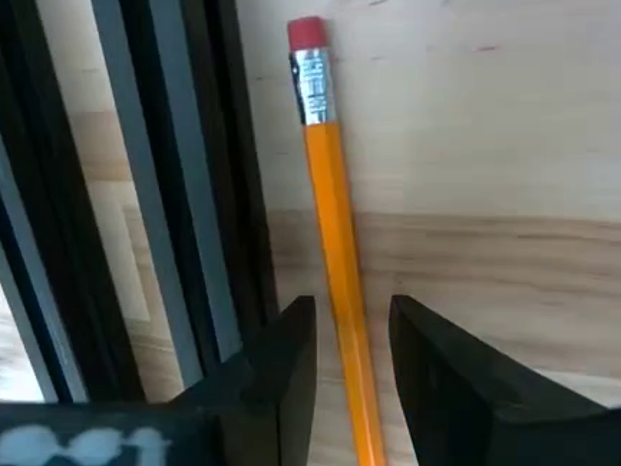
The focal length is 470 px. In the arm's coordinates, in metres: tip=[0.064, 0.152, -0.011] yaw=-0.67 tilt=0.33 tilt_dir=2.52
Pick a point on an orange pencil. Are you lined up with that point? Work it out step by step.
Orange pencil: pixel (337, 233)
Spot straight below the gripper: (357, 317)
Offset right in the image ≈ -0.005 m
Offset up in the image ≈ 0.022 m
Image right, in the arm's axes = (cos(yaw), sin(yaw)) = (cos(-0.67), sin(-0.67)) = (0.784, -0.621)
Image up, in the arm's axes = (-sin(yaw), cos(yaw)) = (0.621, 0.784)
Move = offset right × image right + offset up × image up = -0.005 × (0.784, -0.621) + 0.022 × (0.621, 0.784) = (0.010, 0.020) m
New position = tip + move = (0.064, 0.152) + (0.010, 0.020) = (0.074, 0.172) m
Distance to move = √(0.010² + 0.020²) = 0.022 m
Lined up (within 0.02 m)? 0.022 ≥ 0.02, so no
